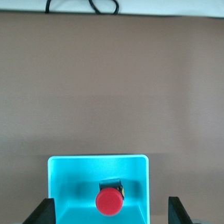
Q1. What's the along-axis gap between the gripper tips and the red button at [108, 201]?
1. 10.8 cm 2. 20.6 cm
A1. 1

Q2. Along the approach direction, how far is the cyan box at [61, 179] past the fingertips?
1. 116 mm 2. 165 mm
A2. 2

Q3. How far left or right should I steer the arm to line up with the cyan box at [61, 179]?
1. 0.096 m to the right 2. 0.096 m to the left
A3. 2

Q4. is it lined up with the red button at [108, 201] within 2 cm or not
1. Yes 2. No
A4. 2

